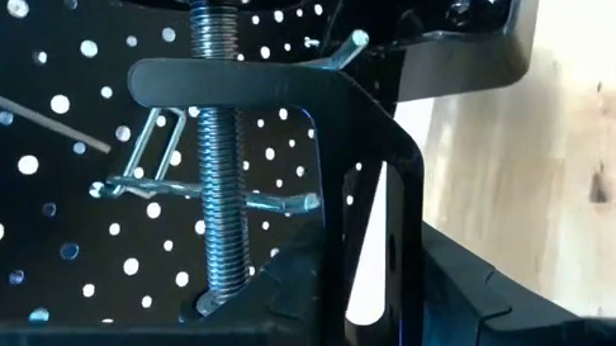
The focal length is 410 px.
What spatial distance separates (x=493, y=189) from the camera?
247mm

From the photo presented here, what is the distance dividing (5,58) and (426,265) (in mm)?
150

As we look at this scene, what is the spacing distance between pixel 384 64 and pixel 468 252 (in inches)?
6.40

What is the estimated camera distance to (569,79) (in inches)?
9.41

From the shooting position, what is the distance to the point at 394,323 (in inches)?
3.40

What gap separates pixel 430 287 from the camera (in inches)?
3.21

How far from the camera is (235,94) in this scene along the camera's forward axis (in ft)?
0.25

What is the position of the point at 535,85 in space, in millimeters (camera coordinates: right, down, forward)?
(147, -56, 254)

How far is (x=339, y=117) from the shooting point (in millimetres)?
79

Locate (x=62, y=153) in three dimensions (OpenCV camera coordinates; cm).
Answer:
(-8.9, -0.7, 15.5)

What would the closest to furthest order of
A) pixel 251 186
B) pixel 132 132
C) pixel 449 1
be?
pixel 132 132 → pixel 251 186 → pixel 449 1

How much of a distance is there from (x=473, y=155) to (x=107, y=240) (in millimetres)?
217

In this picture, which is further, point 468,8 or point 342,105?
point 468,8

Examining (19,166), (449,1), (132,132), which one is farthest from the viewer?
(449,1)

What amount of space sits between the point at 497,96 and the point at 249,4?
0.23 m

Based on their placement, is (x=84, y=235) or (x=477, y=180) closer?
(x=84, y=235)

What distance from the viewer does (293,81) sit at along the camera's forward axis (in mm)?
76

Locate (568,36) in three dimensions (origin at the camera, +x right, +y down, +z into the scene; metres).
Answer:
(0.168, -0.088, 0.251)

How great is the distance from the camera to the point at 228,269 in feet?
0.28

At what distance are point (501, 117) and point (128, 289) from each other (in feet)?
0.77

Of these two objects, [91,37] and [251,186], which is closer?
[91,37]

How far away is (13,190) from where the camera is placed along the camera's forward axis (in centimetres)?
14.6

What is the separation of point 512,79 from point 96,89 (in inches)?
7.68
